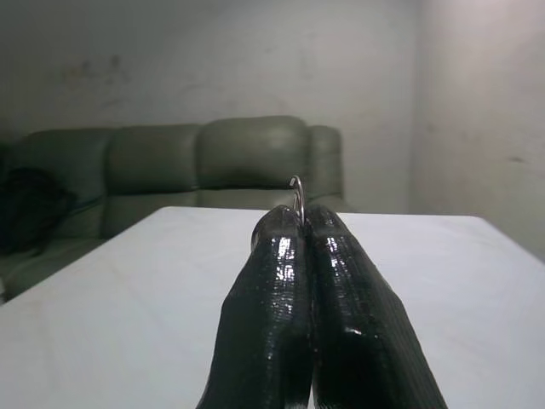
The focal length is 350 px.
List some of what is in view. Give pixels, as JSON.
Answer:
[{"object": "key ring", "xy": [298, 192]}]

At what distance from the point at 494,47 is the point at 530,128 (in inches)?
10.76

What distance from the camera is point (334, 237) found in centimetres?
7.7

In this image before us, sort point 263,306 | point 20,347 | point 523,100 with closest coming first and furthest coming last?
1. point 263,306
2. point 20,347
3. point 523,100

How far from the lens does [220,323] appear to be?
0.07 m

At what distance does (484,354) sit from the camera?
13.53 inches

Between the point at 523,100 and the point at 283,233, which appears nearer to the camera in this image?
the point at 283,233

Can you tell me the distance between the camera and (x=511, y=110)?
0.86 metres

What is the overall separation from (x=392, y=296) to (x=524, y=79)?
3.228 ft

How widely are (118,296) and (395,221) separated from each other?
0.60 meters

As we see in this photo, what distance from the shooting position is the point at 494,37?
92.2cm

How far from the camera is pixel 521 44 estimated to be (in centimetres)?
81.9

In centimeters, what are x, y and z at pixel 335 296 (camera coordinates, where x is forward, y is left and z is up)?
(6.3, -1.2, -1.8)

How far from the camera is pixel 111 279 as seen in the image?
53.1 centimetres

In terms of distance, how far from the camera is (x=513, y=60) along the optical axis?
0.85 metres

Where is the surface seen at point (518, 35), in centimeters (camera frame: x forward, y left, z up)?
(83.1, -58.9, 38.4)

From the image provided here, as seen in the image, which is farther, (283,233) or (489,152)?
(489,152)

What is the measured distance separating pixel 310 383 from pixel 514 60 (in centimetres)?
103.9
